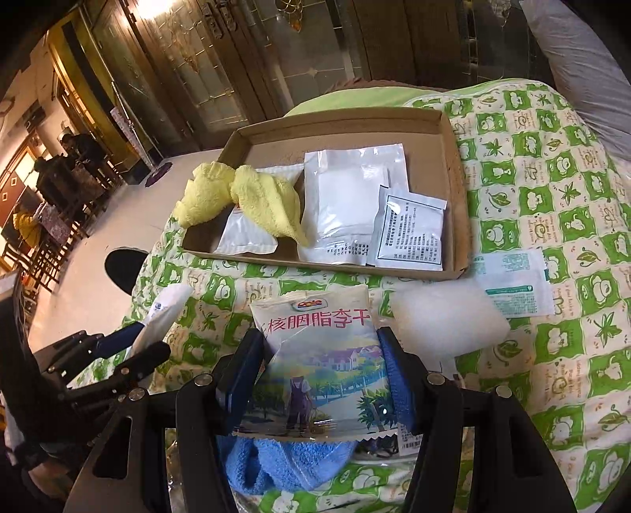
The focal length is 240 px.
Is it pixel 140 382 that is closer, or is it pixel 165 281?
pixel 140 382

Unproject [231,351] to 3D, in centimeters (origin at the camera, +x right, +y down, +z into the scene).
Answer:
(-8.4, 7.5, 21.3)

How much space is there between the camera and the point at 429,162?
0.804 ft

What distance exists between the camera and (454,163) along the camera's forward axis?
0.21m

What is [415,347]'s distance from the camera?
0.488ft

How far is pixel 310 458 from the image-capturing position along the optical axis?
0.393 feet

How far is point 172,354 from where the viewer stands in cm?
21.4

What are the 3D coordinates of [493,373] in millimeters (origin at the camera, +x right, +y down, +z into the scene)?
(140, 82, 148)

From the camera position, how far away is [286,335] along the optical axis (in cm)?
11.0

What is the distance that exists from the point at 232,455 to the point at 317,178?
0.28 m

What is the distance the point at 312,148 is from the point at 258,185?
0.377 feet

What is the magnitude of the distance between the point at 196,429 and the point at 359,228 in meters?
0.20

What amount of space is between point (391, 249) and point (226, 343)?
0.18m

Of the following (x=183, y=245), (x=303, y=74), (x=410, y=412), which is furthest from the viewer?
(x=303, y=74)

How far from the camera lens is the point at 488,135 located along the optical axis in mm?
216

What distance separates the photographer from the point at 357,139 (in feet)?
0.93

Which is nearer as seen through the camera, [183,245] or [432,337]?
[432,337]
